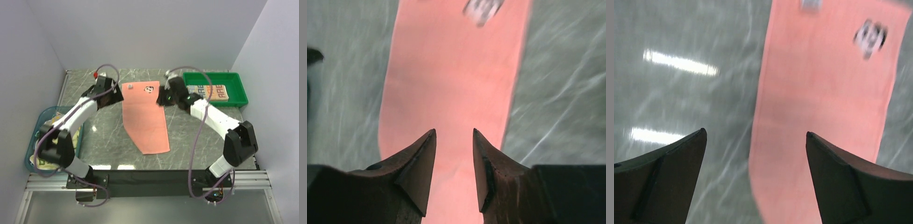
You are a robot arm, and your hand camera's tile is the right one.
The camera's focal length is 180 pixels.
Moving straight along its axis, the tool tip reaches the level of the towel at pixel x=824, y=93 after 5.5 inches.
The off-center distance of the towel at pixel x=824, y=93 from the gripper centerline is 4.2 inches right.
